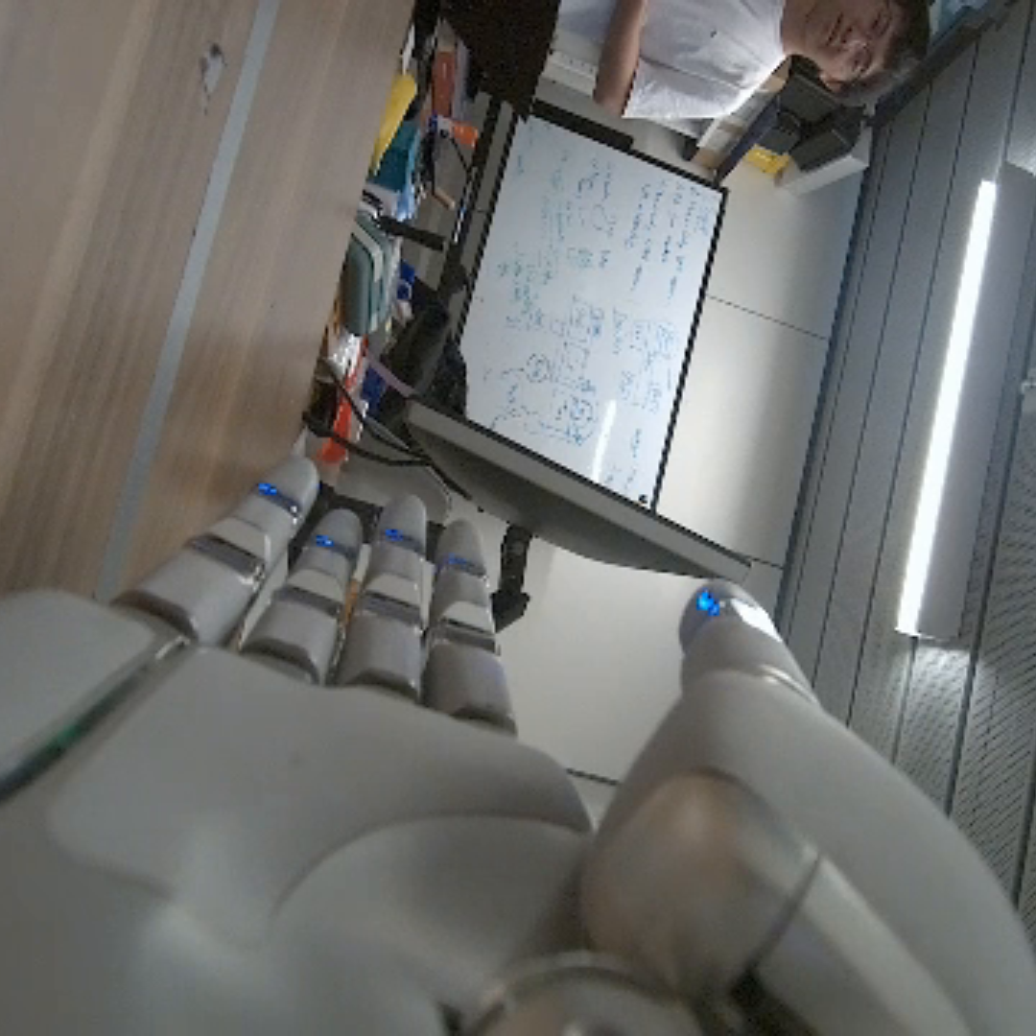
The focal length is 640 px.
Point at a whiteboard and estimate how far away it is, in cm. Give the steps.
Pixel: (585, 303)
Opposite edges: (477, 283), (692, 335)
Apparent span = sqrt((692 - 477)^2 + (335 - 283)^2) = 221 px
Actual span: about 75.5 cm
Depth = focal length * actual span / apparent span = 640 * 75.5 / 221 = 218.6 cm
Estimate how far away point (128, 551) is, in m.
0.264
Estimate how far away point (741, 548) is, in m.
2.431
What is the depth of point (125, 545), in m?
0.261
